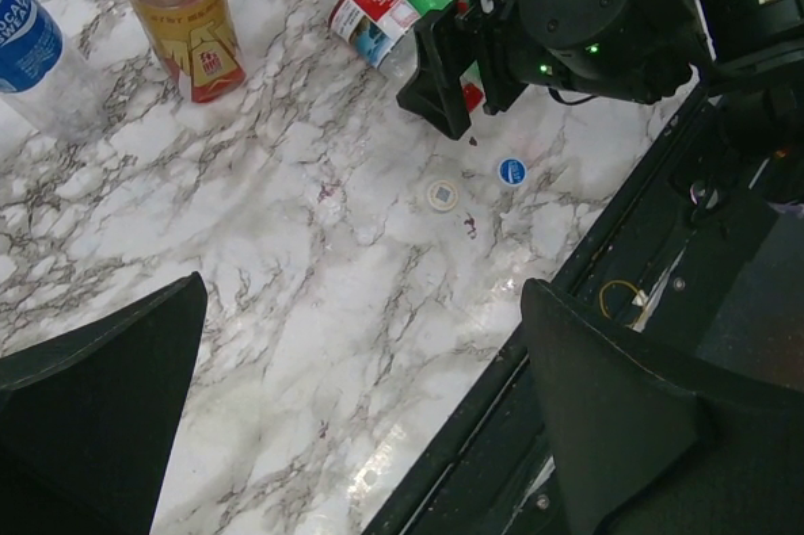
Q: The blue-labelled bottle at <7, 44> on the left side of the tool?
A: yep
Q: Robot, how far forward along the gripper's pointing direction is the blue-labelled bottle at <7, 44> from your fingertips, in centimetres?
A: 20.7cm.
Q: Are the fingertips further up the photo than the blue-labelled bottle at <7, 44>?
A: Nope.
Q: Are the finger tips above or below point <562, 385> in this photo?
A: Above.
